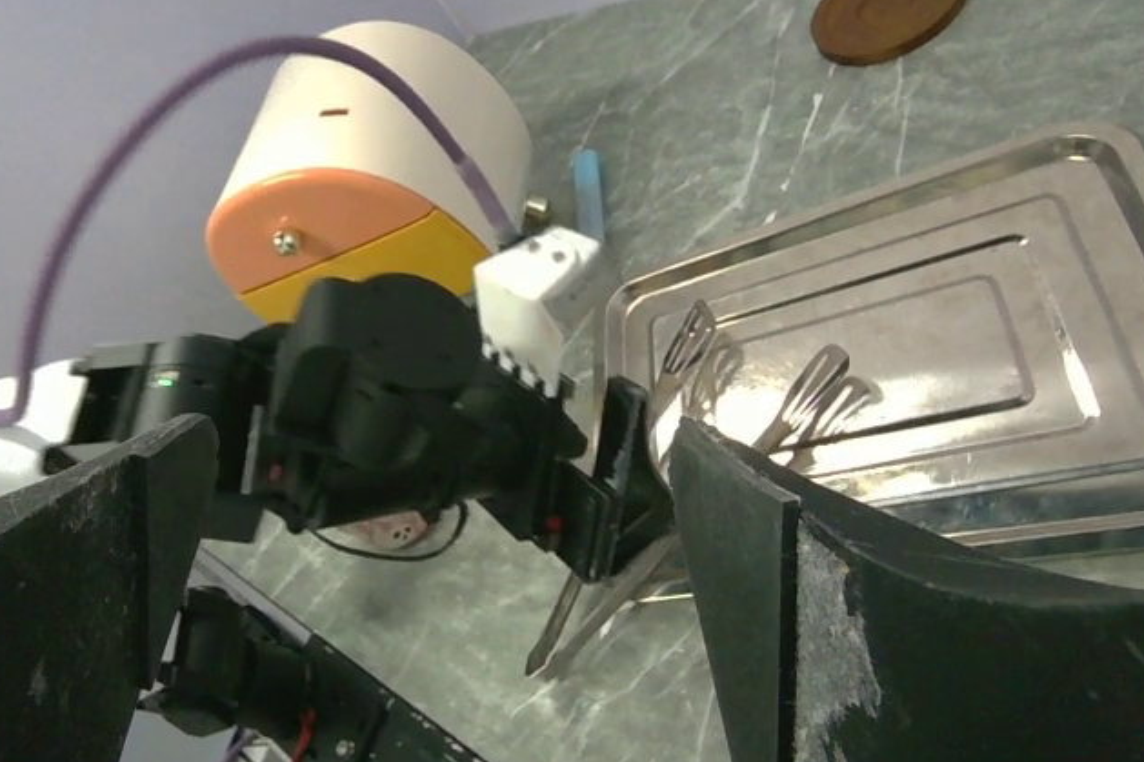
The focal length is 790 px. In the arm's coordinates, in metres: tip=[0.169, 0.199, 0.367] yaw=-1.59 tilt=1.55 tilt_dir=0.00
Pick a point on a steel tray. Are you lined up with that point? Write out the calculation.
Steel tray: pixel (1004, 280)
Spot straight below the gripper: (908, 758)
Gap right in the image ≈ 0.131 m
Gap up in the image ≈ 0.236 m
Image right, in the arm's axes = (cos(yaw), sin(yaw)) = (cos(-1.59), sin(-1.59)) = (-0.019, -1.000)
Image up, in the arm's axes = (-sin(yaw), cos(yaw)) = (1.000, -0.019)
Move = gap right × image right + gap up × image up = 0.131 × (-0.019, -1.000) + 0.236 × (1.000, -0.019) = (0.234, -0.135) m
Goal = tip + move = (0.169, 0.199) + (0.234, -0.135) = (0.403, 0.064) m
Length of the move = √(0.234² + (-0.135)²) = 0.270 m
Lined up (within 0.02 m)? 0.270 ≥ 0.02, so no
